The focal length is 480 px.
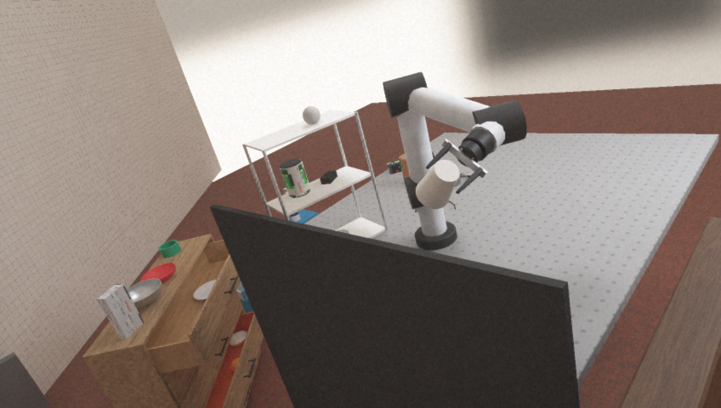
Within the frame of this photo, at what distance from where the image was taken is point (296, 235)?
1288 mm

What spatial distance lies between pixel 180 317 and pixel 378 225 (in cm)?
103.0

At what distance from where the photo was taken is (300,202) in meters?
1.489

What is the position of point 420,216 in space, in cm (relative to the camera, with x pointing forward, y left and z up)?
(145.3, -18.3, -3.8)

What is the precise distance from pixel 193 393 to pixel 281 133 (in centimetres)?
115.6

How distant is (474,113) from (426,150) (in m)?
0.227

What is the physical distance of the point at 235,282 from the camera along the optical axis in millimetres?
2092

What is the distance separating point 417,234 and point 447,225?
0.097m

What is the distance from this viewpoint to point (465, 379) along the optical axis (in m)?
1.069

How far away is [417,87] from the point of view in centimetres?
125.0

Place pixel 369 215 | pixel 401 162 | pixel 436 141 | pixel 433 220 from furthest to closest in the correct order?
pixel 436 141
pixel 401 162
pixel 369 215
pixel 433 220

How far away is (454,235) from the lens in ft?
4.776

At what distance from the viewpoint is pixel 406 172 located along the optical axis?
1.926 meters

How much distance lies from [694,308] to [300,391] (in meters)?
1.458

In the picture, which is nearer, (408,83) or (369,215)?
(408,83)

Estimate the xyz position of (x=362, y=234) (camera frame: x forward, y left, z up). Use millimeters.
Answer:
(1652, -7, -105)

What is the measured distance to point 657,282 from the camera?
244.1 cm

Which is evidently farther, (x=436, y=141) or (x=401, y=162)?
(x=436, y=141)

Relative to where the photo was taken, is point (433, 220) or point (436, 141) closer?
point (433, 220)

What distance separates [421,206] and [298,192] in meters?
0.398

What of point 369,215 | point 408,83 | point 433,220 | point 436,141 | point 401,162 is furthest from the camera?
point 436,141

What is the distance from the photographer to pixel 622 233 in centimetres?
128.4

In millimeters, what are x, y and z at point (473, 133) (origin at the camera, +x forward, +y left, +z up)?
(1116, -264, 166)
